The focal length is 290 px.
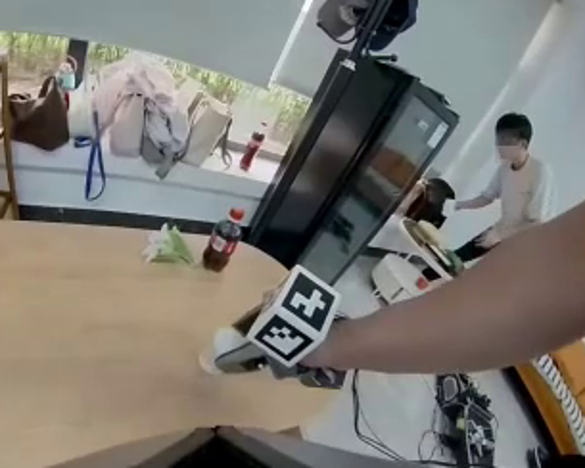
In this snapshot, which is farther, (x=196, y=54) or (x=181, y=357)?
(x=196, y=54)

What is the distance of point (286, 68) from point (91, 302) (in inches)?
50.91

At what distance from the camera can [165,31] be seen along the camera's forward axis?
960 millimetres

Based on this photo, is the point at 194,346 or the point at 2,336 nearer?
the point at 2,336

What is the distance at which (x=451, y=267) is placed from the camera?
1.70m

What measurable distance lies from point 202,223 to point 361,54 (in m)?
0.98

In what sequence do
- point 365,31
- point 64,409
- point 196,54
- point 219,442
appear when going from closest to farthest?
1. point 219,442
2. point 64,409
3. point 365,31
4. point 196,54

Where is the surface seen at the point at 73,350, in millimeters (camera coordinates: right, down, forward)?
(-326, 174, 333)

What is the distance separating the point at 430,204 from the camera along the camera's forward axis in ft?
6.94

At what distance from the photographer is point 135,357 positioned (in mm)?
384

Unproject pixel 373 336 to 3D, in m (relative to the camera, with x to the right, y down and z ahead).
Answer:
(0.092, 0.110, 0.315)

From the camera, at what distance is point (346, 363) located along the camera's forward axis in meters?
0.32

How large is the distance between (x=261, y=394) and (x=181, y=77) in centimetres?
143.1

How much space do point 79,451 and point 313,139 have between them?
40.34 inches

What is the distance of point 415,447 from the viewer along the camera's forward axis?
1.11 metres

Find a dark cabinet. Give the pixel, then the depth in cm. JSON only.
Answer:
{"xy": [357, 167], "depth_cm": 106.4}

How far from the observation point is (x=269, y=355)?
12.60 inches

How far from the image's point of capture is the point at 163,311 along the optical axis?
485 millimetres

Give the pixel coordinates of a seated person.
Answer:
(513,179)
